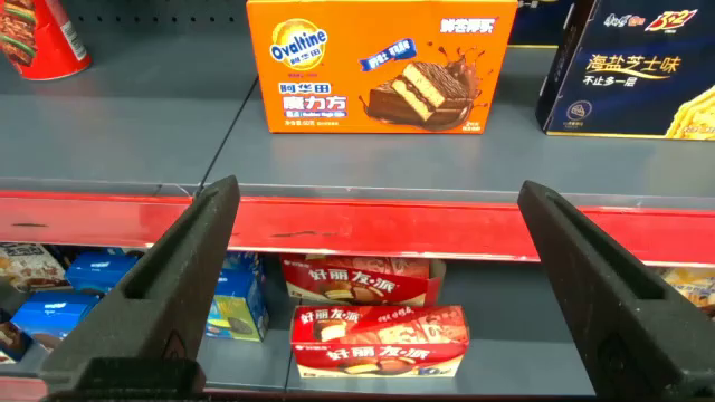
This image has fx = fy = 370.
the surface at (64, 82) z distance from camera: 394 millimetres
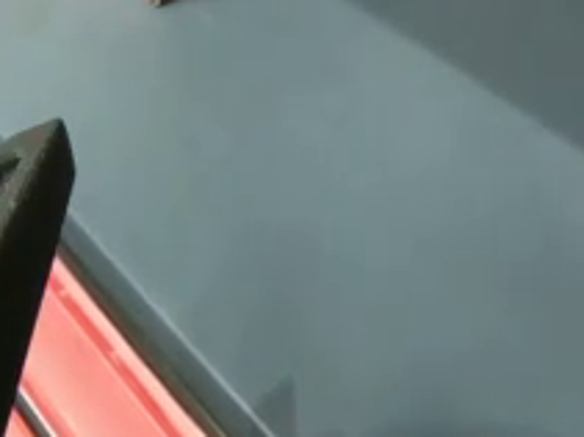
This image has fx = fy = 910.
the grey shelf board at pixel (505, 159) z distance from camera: 272 millimetres
